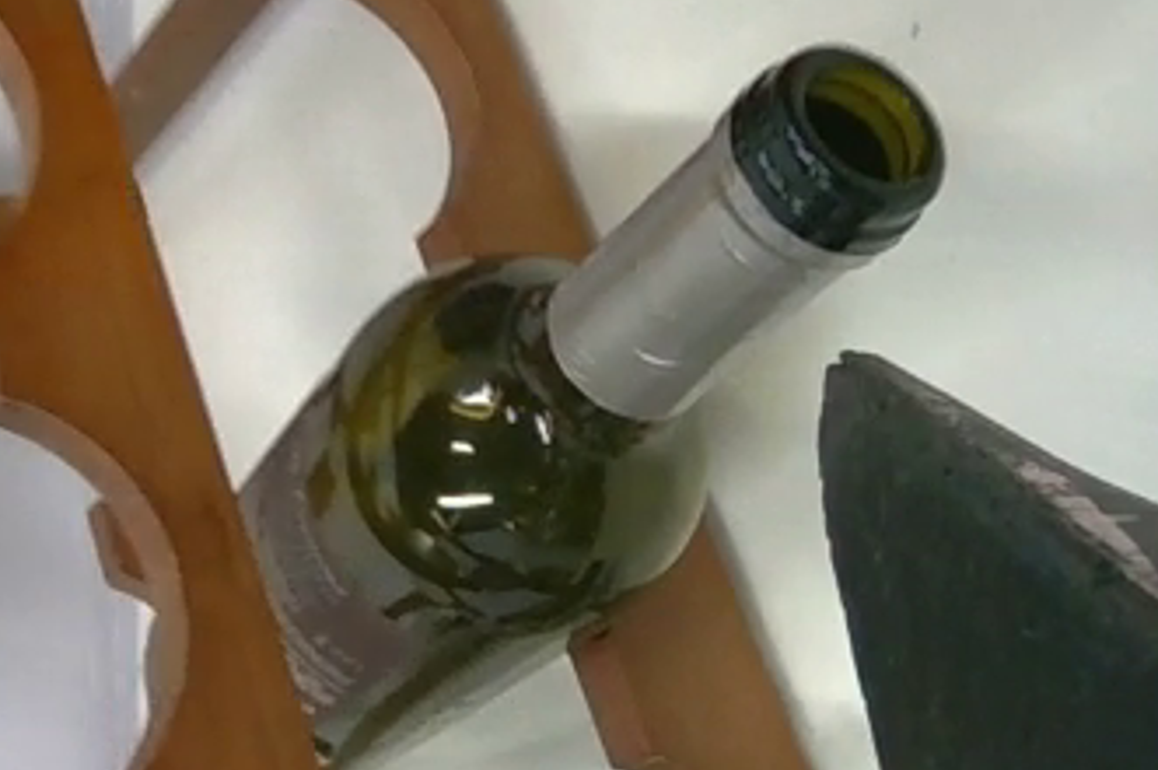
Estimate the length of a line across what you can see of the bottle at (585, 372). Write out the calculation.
Actual size ≈ 6.0 cm
Endpoints: (513, 259), (689, 537)
Size in pixels = sqrt((689 - 513)^2 + (537 - 259)^2) = 329 px
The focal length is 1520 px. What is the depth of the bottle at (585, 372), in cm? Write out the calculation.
Distance = focal length * actual size / size in pixels = 1520 * 6.0 / 329 = 27.7 cm
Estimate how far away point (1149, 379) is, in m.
0.255
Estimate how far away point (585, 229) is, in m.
0.355
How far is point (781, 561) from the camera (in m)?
0.320
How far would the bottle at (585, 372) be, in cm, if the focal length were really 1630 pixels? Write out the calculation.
Distance = focal length * actual size / size in pixels = 1630 * 6.0 / 329 = 29.7 cm
